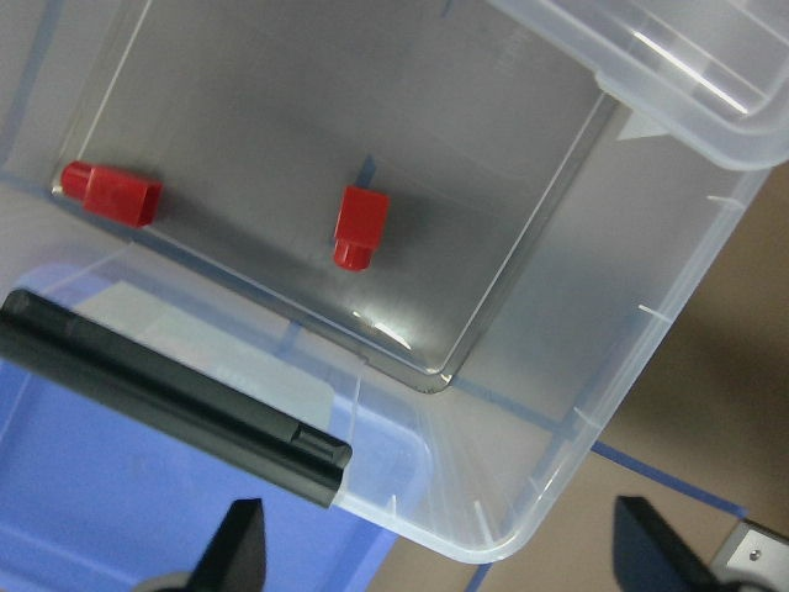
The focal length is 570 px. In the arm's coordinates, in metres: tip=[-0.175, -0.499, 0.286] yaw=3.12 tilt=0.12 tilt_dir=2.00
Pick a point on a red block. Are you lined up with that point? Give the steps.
Red block: pixel (121, 196)
Going straight down, the gripper lands at: (394, 296)
Error right in the picture ≈ -0.182 m
Error up in the picture ≈ 0.079 m
Picture right, in the arm's axes = (cos(yaw), sin(yaw)) = (cos(3.12), sin(3.12)) = (-1.000, 0.022)
Picture up, in the arm's axes = (-sin(yaw), cos(yaw)) = (-0.022, -1.000)
Move = error right · picture right + error up · picture up = -0.182 · (-1.000, 0.022) + 0.079 · (-0.022, -1.000) = (0.180, -0.083) m
Goal = tip + move = (-0.175, -0.499) + (0.180, -0.083) = (0.005, -0.582) m
Distance to move = √(0.180² + (-0.083)²) = 0.198 m
Lined up (within 0.02 m)? 0.198 ≥ 0.02, so no
